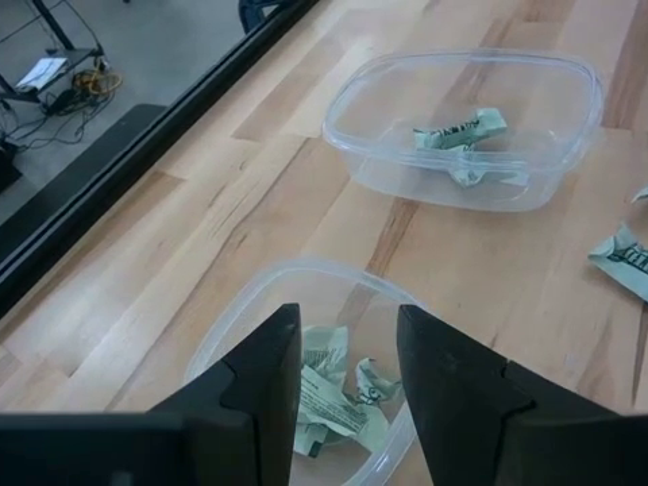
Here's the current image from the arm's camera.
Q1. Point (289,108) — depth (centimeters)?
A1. 37.7cm.

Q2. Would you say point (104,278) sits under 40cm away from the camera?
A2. Yes.

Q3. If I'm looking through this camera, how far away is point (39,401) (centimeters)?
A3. 24.7cm.

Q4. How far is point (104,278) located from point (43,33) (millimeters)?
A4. 3922mm.

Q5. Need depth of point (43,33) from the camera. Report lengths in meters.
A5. 3.258m.

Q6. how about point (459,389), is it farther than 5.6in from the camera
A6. No.

